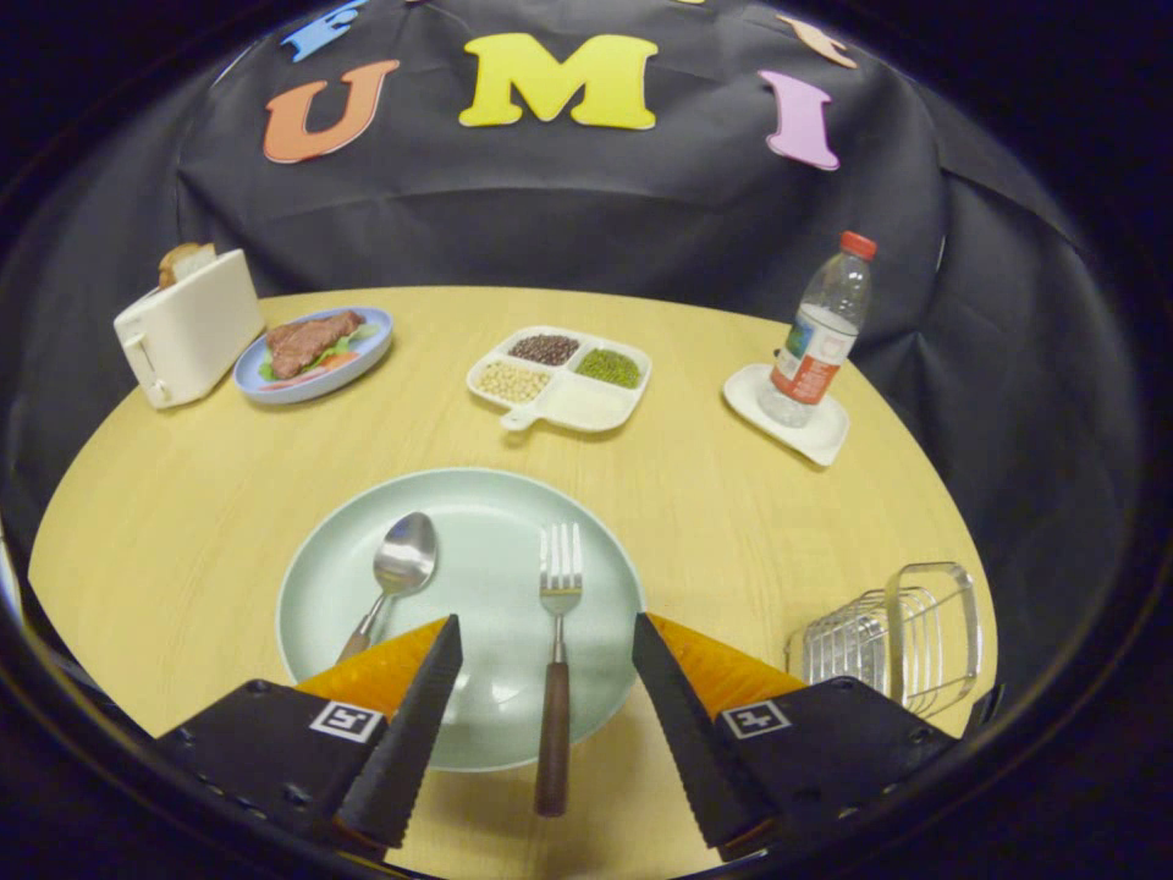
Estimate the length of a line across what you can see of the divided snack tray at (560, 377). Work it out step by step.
Real size: about 17.6 cm
Opposite edges: (467, 376), (648, 382)
Size in the image = sqrt((648 - 467)^2 + (382 - 376)^2) = 181 px
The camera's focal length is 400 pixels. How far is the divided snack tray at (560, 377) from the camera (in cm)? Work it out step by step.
Depth = focal length * real size / size in the image = 400 * 17.6 / 181 = 38.9 cm
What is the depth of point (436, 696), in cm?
9.5
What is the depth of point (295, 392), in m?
0.315
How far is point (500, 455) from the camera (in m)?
0.303
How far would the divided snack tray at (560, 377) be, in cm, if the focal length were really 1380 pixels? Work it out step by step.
Depth = focal length * real size / size in the image = 1380 * 17.6 / 181 = 134.2 cm
